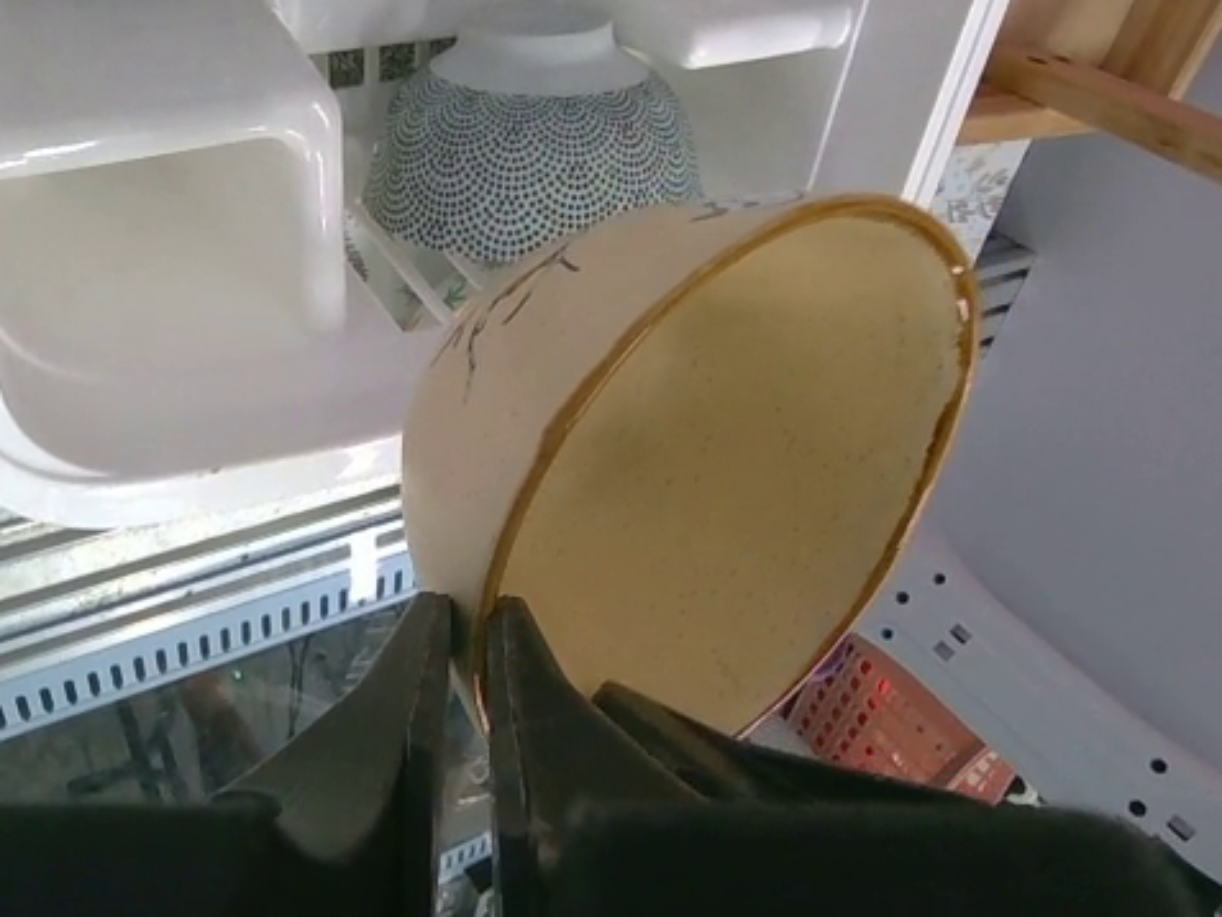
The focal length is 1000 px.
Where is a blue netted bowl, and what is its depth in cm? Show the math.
Pixel: (523, 154)
Edge pixels: (361, 191), (666, 84)
Size in pixels = √((666 - 361)² + (191 - 84)²) = 323 px
Physical size ≈ 10.1 cm
Depth = focal length × physical size / size in pixels = 1000 × 10.1 / 323 = 31.3 cm
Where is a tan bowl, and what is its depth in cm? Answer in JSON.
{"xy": [716, 475], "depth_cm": 21.3}
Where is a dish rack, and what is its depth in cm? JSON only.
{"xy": [126, 385], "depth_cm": 26.1}
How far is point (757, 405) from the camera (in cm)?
20.8
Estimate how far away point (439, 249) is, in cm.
30.8
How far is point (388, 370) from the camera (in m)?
0.29
